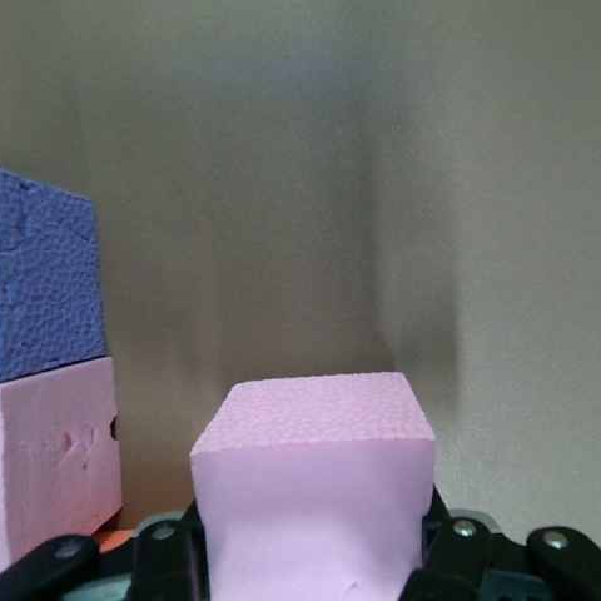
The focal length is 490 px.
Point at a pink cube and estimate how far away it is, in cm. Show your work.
Position in the image: (311, 468)
Opposite edges: (195, 487), (432, 487)
Size in pixels = 432 - 195 = 237 px
True size ≈ 5.7 cm
Depth = focal length * true size / size in pixels = 490 * 5.7 / 237 = 11.8 cm
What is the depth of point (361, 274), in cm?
18.9
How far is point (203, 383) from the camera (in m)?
0.191
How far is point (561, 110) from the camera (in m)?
0.186
